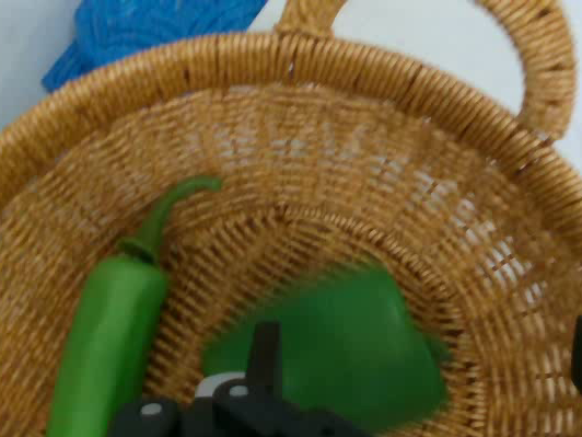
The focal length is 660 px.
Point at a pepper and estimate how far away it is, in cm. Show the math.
Location: (116, 318)
Edge pixels: (70, 332), (146, 361)
Span in pixels = √((146 − 70)² + (361 − 332)²) = 81 px
Real span ≈ 3.1 cm
Depth = focal length × real span ÷ span in pixels = 660 × 3.1 ÷ 81 = 25.3 cm
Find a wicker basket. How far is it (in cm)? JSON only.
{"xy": [352, 152], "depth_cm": 27.9}
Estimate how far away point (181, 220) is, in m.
0.29
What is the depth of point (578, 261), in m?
0.25
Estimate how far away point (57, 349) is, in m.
0.28
